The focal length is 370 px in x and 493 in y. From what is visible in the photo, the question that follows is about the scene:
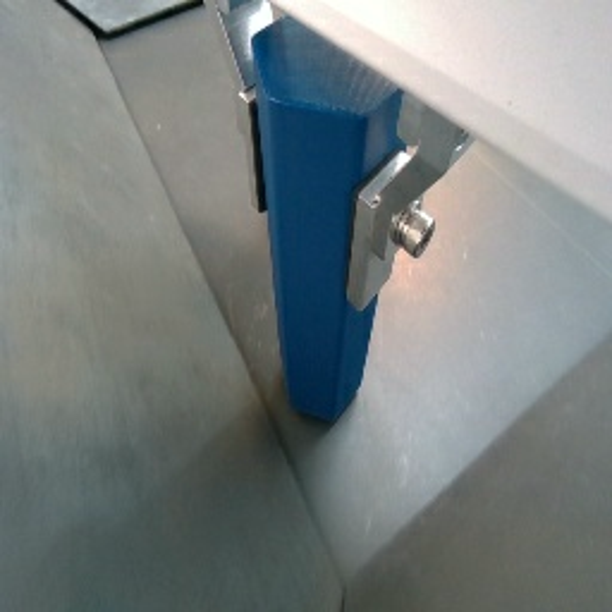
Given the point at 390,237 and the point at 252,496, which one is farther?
the point at 252,496

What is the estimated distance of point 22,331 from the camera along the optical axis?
149mm

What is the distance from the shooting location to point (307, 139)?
4.12 inches

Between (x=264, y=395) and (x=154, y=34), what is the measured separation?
1.278 ft

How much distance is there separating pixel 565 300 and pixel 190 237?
27.5cm

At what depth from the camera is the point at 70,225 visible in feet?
0.671

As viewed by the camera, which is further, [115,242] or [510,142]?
[115,242]

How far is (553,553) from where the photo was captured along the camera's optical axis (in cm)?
14.1

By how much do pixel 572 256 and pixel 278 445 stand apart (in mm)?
239

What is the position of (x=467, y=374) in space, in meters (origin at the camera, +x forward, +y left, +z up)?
(0.233, -0.106, -0.032)

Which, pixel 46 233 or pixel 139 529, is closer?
pixel 139 529

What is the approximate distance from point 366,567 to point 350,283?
0.382 ft

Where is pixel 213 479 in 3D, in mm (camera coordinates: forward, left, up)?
(166, 38, -58)

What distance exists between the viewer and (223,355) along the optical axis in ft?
0.729

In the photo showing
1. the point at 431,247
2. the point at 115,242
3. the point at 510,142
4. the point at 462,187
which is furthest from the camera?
the point at 462,187

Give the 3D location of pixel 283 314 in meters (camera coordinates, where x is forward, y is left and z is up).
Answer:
(0.159, 0.007, -0.003)

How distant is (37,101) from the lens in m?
0.264

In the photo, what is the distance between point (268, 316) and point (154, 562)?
0.146m

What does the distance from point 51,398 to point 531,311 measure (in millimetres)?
277

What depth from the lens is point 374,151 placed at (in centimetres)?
10.8

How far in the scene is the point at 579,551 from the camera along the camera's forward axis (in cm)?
13.7

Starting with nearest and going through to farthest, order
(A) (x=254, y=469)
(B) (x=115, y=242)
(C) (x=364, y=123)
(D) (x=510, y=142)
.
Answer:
1. (D) (x=510, y=142)
2. (C) (x=364, y=123)
3. (A) (x=254, y=469)
4. (B) (x=115, y=242)

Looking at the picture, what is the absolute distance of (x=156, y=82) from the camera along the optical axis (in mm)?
398
